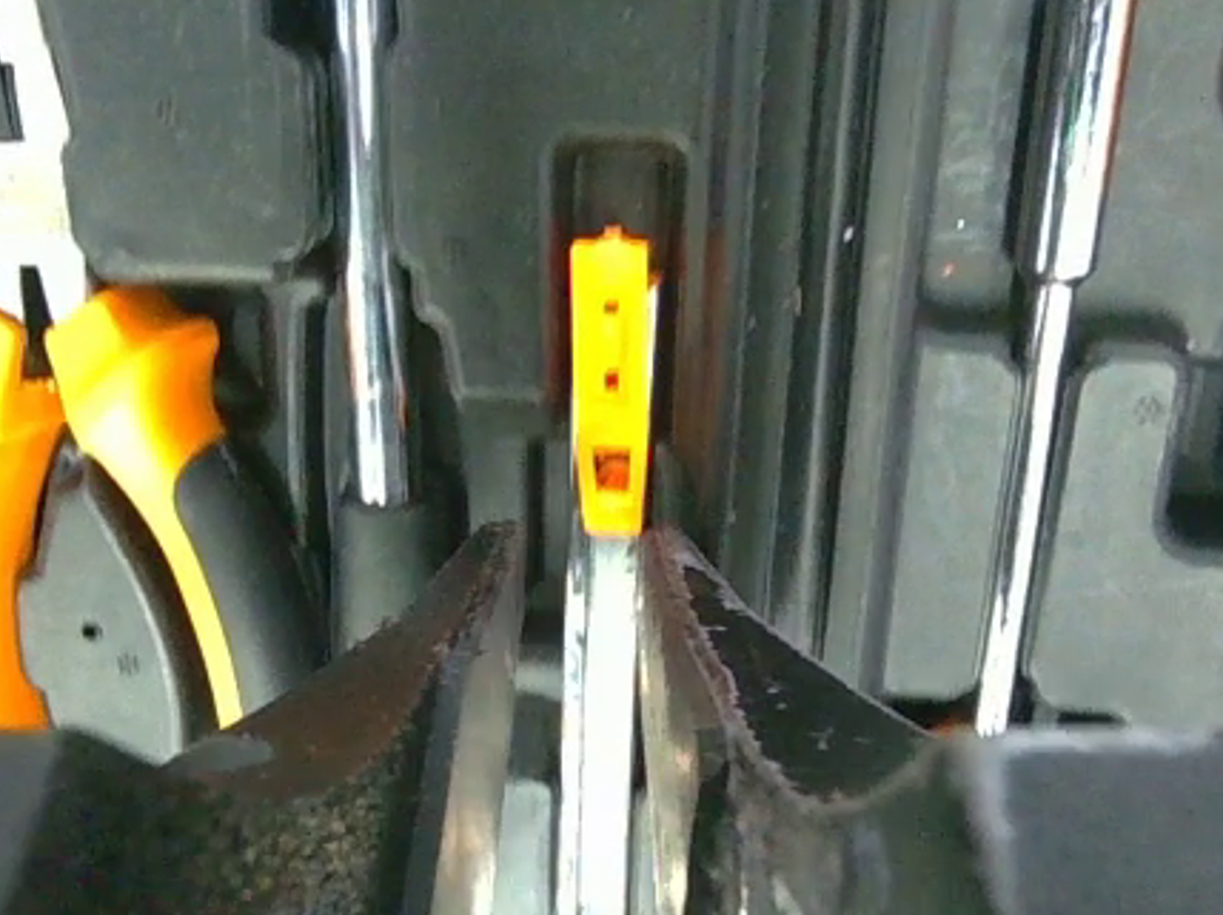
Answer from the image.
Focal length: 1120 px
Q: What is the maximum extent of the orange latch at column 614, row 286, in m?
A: 0.038
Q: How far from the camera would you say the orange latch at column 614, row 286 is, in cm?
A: 13.2
